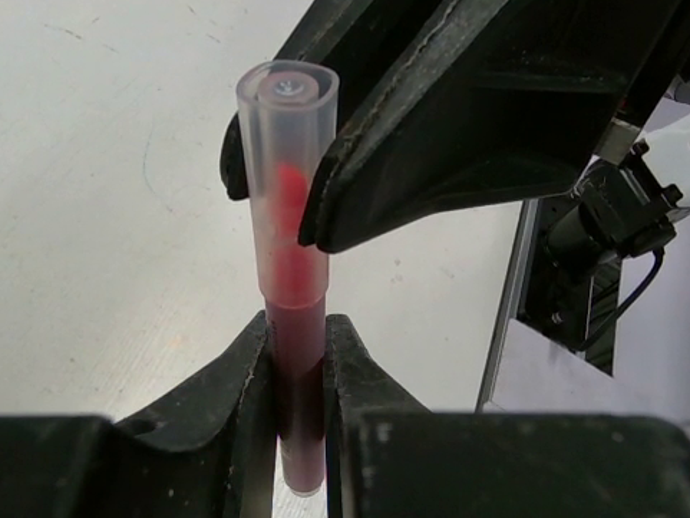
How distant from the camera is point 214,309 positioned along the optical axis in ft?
1.402

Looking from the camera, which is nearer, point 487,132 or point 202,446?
point 202,446

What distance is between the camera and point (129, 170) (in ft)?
1.504

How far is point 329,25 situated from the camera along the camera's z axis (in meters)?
0.095

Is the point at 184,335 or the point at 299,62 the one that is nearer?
the point at 299,62

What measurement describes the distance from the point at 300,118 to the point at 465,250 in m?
0.488

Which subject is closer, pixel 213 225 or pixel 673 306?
pixel 213 225

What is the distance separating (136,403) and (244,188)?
32.5 centimetres

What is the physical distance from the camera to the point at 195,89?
527 millimetres

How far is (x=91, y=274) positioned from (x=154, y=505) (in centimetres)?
39.3

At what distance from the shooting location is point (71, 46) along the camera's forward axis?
0.497 meters

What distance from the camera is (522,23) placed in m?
0.103

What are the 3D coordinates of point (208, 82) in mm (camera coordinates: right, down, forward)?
(-131, -170, 537)

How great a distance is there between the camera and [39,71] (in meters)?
0.472

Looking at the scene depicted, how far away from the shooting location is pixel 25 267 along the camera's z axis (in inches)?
15.30

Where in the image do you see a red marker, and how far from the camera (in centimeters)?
(290, 273), 9.5 centimeters

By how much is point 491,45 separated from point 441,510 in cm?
8.2

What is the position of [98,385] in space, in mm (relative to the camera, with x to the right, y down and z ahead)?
(-166, 85, 370)
